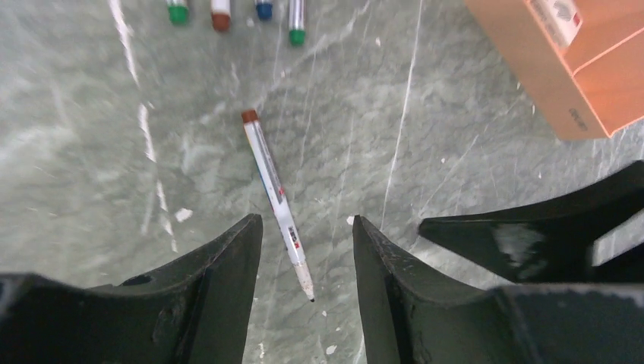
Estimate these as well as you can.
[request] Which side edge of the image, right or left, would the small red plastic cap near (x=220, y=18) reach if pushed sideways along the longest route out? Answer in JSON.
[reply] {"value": "right"}
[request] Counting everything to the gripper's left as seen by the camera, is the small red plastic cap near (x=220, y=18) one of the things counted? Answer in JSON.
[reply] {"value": "yes"}
